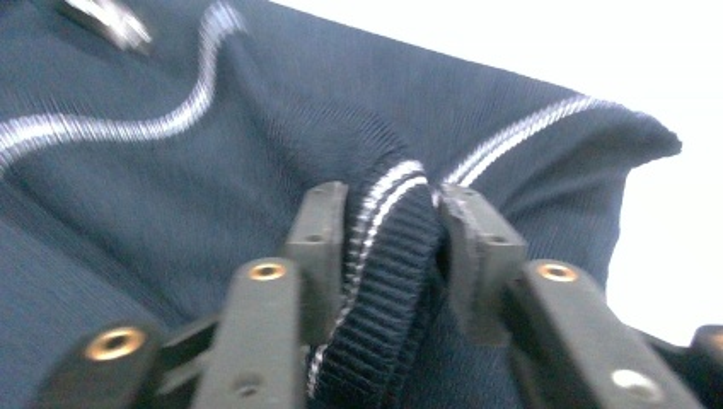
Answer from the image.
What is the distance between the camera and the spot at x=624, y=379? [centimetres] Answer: Around 4.9 centimeters
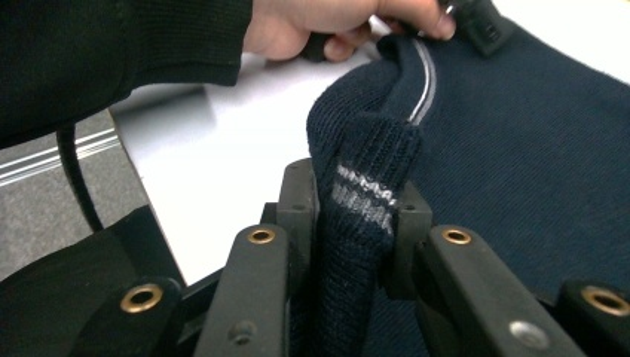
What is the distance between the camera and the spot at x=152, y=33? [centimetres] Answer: Around 14.4 centimeters
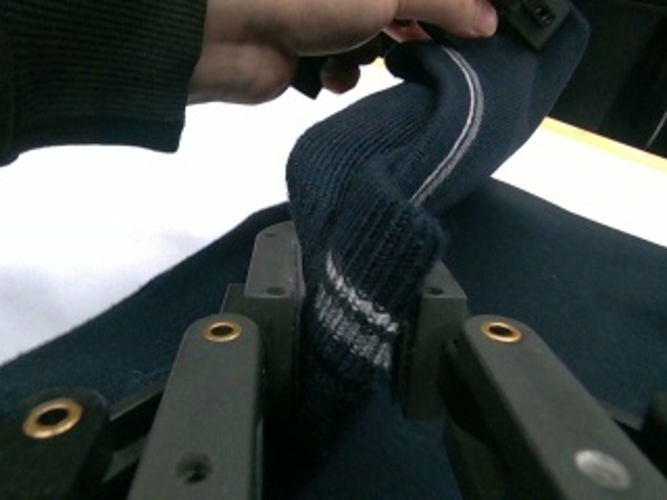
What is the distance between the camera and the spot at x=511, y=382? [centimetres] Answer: Around 6.3 centimeters
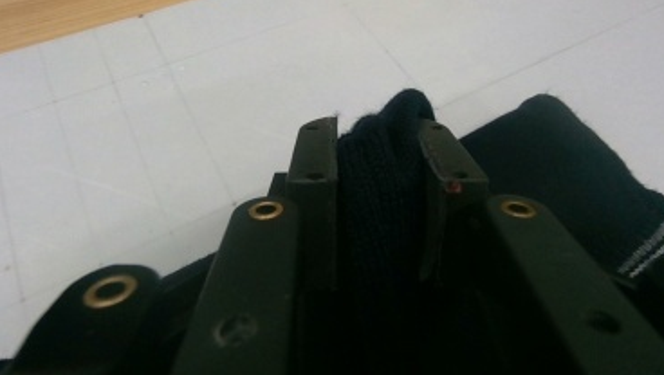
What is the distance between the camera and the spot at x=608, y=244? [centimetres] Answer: Around 13.9 centimeters
